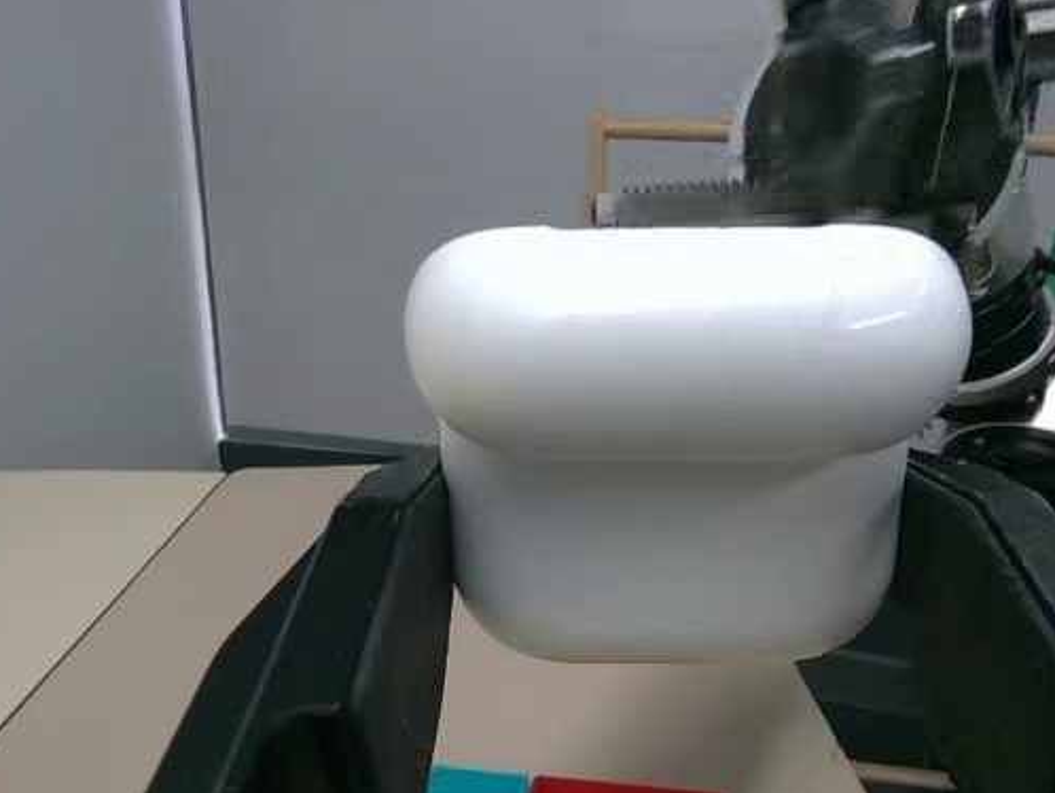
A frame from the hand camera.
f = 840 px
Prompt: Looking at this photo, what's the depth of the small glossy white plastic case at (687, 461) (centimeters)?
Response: 8.2

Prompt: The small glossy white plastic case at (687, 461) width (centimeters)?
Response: 4.6

